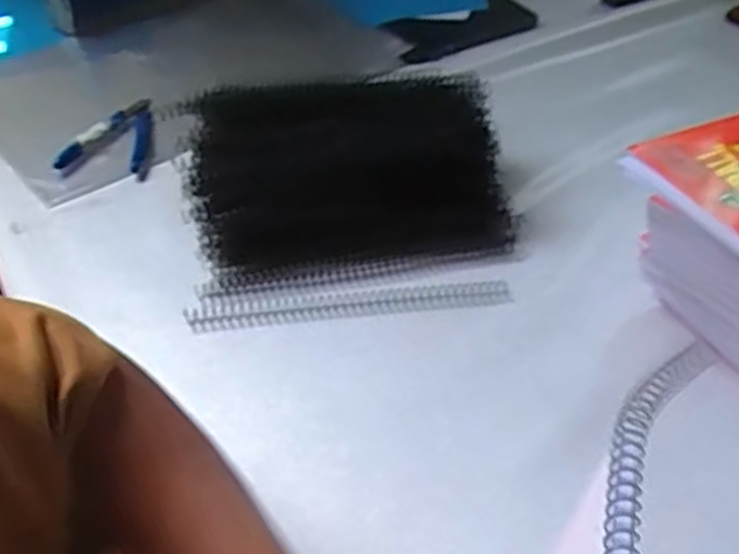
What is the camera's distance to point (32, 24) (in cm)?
85.4

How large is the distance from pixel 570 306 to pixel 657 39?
43.7 cm

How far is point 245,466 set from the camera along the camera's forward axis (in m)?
0.458

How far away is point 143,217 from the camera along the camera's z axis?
620 mm

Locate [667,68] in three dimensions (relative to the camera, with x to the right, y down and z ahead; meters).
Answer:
(0.315, -0.220, 0.812)

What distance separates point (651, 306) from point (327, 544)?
0.285 m

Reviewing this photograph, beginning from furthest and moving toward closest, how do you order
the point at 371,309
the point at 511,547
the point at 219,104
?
the point at 219,104 → the point at 371,309 → the point at 511,547

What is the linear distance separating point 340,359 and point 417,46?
413 mm

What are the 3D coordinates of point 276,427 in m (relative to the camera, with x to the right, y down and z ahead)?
(-0.056, 0.091, 0.480)

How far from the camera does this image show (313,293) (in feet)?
1.834

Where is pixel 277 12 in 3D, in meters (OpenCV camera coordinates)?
(-0.104, -0.299, 0.884)

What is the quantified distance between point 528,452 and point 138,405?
0.761 ft

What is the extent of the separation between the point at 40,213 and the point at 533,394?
1.330 ft

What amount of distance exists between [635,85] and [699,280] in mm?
387

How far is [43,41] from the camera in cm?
85.4

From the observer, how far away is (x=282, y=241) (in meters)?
0.567

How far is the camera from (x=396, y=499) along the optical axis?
44.6 centimetres

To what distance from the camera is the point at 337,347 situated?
1.731 feet

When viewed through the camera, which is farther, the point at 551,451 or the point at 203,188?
the point at 203,188

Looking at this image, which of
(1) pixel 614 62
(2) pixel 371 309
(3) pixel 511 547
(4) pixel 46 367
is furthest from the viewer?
(1) pixel 614 62

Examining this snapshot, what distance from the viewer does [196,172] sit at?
583 mm

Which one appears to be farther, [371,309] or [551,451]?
[371,309]
